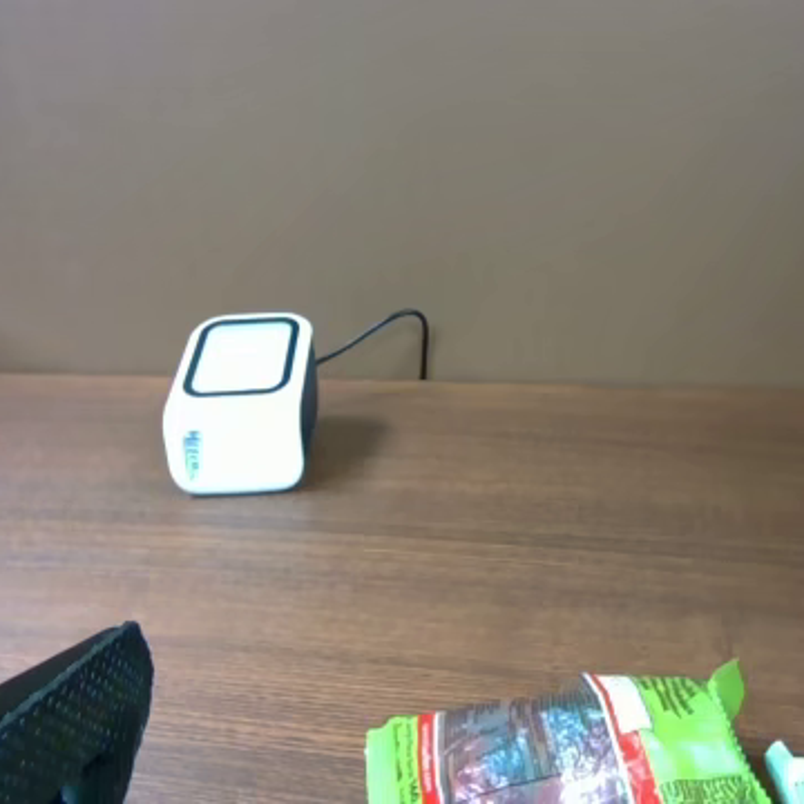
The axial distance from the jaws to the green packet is 10 centimetres.
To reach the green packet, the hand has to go right.
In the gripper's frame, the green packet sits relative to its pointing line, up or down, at 13 centimetres down.
